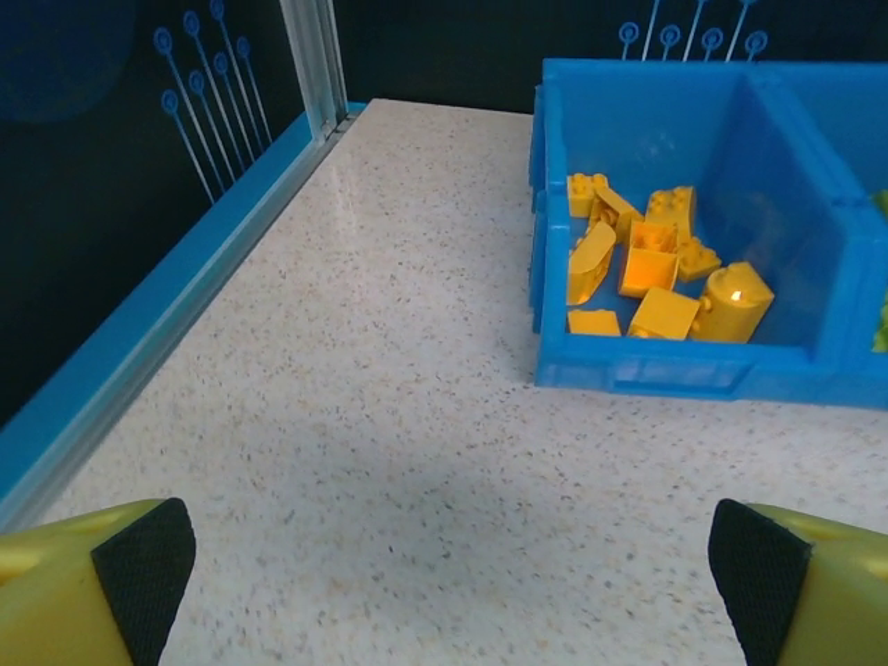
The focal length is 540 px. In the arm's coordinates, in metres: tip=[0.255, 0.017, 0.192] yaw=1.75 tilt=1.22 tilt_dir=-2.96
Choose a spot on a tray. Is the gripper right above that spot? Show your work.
Tray: pixel (666, 364)
Where the gripper would land: below the image
Gap right in the image ≈ 0.111 m
Gap up in the image ≈ 0.143 m
Image right, in the arm's axes = (cos(yaw), sin(yaw)) = (cos(1.75), sin(1.75)) = (-0.178, 0.984)
Image up, in the arm's axes = (-sin(yaw), cos(yaw)) = (-0.984, -0.178)
Move = gap right × image right + gap up × image up = 0.111 × (-0.178, 0.984) + 0.143 × (-0.984, -0.178) = (-0.160, 0.084) m
Goal = tip + move = (0.255, 0.017) + (-0.160, 0.084) = (0.095, 0.101) m
Length of the move = √((-0.160)² + 0.084²) = 0.181 m
Lined up (within 0.02 m)? 0.181 ≥ 0.02, so no
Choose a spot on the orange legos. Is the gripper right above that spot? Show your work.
Orange legos: pixel (652, 271)
Where the gripper would land: below the image
Gap right in the image ≈ 0.130 m
Gap up in the image ≈ 0.234 m
Image right, in the arm's axes = (cos(yaw), sin(yaw)) = (cos(1.75), sin(1.75)) = (-0.178, 0.984)
Image up, in the arm's axes = (-sin(yaw), cos(yaw)) = (-0.984, -0.178)
Move = gap right × image right + gap up × image up = 0.130 × (-0.178, 0.984) + 0.234 × (-0.984, -0.178) = (-0.253, 0.086) m
Goal = tip + move = (0.255, 0.017) + (-0.253, 0.086) = (0.002, 0.103) m
Length of the move = √((-0.253)² + 0.086²) = 0.267 m
Lined up (within 0.02 m)? 0.267 ≥ 0.02, so no
